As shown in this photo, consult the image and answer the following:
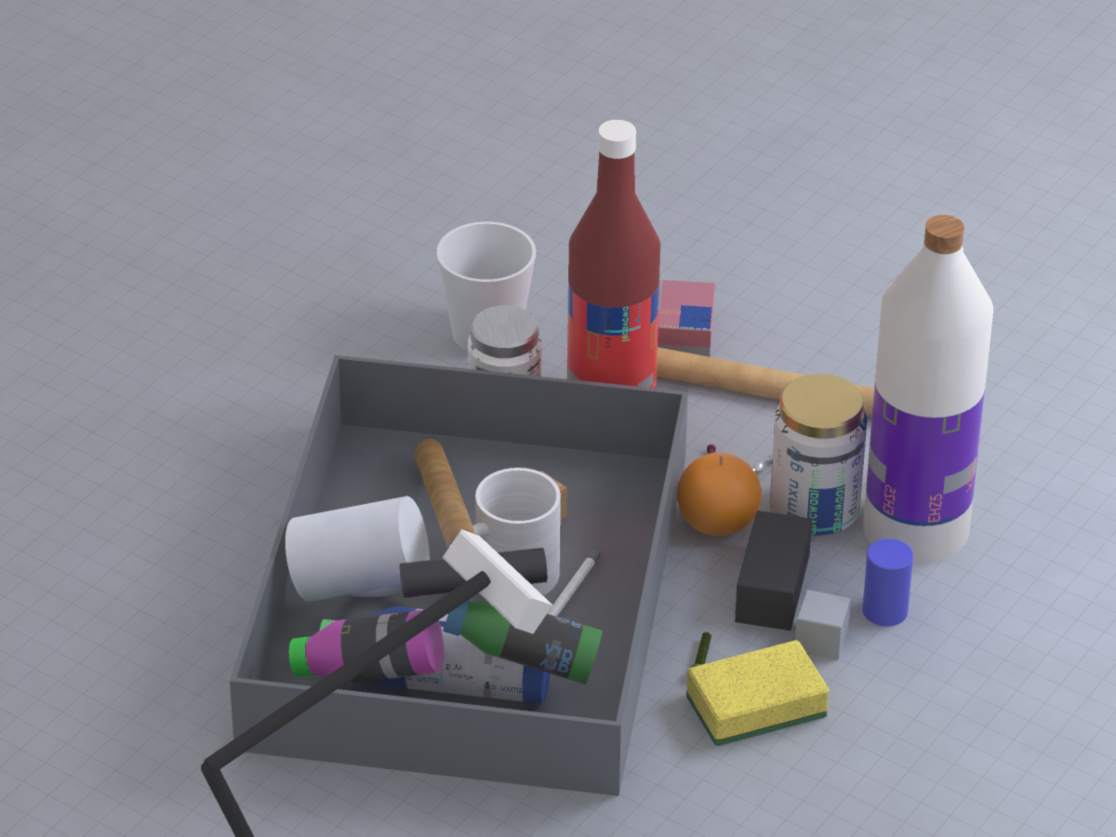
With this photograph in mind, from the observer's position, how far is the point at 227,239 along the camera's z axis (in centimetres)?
333.3

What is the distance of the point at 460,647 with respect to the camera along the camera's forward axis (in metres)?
2.836

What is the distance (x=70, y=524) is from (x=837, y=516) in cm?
63.3

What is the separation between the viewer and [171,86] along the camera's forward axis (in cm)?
351.9

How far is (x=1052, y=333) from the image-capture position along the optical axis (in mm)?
3238

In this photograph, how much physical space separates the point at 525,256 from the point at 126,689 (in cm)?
56.7

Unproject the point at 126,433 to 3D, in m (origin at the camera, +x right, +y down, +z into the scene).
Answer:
(-0.367, 0.013, 3.121)

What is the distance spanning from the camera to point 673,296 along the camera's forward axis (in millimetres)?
3219

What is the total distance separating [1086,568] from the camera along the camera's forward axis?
3.001 metres

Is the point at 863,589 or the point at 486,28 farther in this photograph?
the point at 486,28

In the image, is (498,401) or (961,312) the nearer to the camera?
(961,312)

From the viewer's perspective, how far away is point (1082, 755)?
283.5cm

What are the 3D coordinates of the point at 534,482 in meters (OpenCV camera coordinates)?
(-0.019, 0.051, 2.960)

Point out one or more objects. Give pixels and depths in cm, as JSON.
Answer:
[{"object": "block", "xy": [823, 623], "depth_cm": 289.5}]

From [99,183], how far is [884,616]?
35.73 inches

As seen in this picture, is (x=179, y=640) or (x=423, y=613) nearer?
(x=423, y=613)

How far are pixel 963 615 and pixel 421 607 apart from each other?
43.6 centimetres

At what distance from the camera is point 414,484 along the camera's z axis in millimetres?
3070
